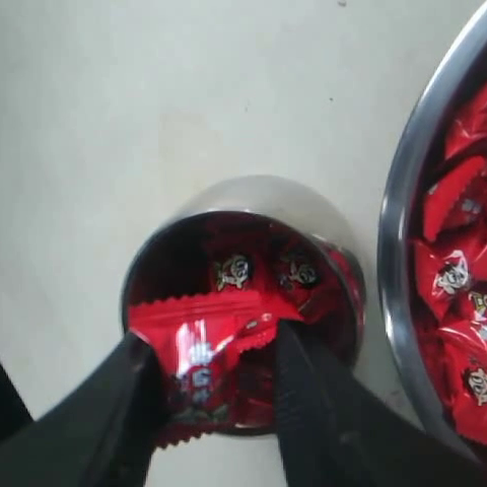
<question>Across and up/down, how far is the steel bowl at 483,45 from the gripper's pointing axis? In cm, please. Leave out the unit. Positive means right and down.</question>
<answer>[7.8, -6.9]</answer>
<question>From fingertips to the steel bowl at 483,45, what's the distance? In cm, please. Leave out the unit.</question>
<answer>11.8</answer>
